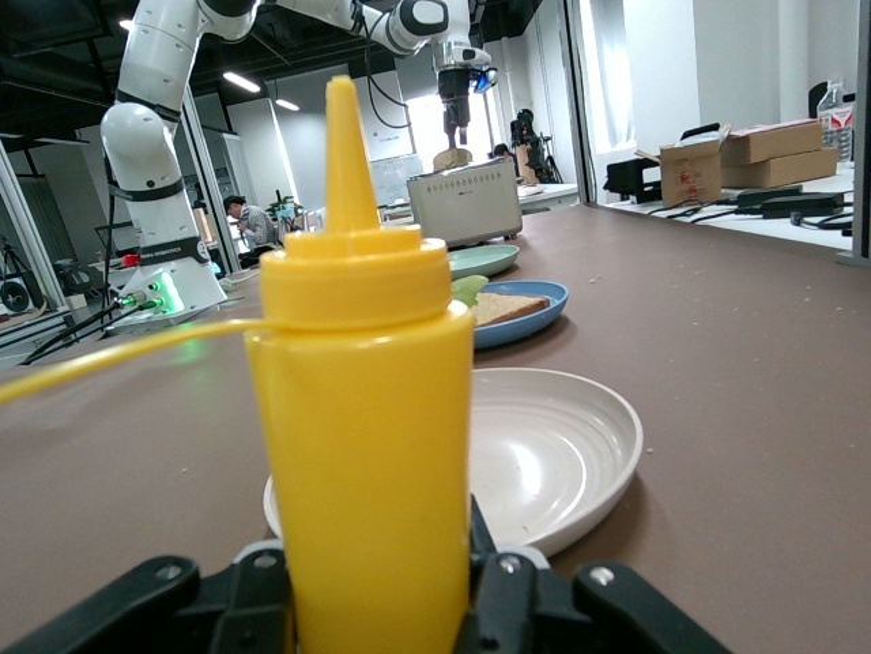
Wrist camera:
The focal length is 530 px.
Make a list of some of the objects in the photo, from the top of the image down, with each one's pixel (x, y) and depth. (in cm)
- cardboard box: [760, 143]; 124.7 cm
- cardboard box: [822, 162]; 125.2 cm
- cardboard box: [693, 170]; 124.5 cm
- silver toaster: [471, 203]; 120.6 cm
- green plate: [483, 260]; 92.0 cm
- green lettuce leaf: [466, 289]; 52.1 cm
- bread slice: [491, 308]; 55.3 cm
- blue plate: [493, 335]; 48.8 cm
- white plate: [553, 453]; 29.0 cm

